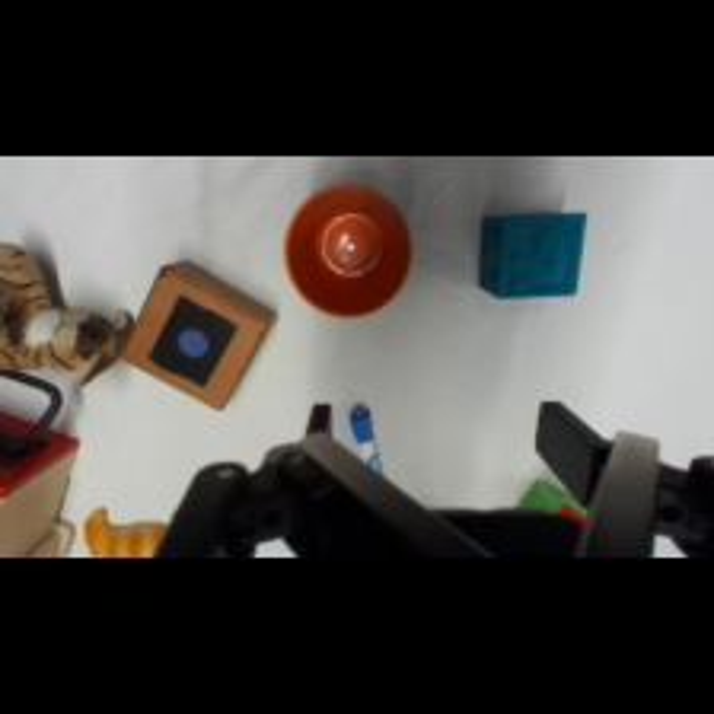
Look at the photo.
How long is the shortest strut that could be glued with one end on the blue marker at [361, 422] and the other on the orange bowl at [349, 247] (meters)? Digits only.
0.104
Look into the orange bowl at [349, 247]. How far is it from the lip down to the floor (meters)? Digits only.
0.076
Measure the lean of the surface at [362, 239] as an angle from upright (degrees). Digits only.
89
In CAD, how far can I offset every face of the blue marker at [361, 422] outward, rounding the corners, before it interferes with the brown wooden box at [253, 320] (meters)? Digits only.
0.099
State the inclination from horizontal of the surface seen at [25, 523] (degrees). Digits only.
89
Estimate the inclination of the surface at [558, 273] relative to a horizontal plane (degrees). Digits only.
3
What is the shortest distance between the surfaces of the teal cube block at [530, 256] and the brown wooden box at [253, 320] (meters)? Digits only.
0.163
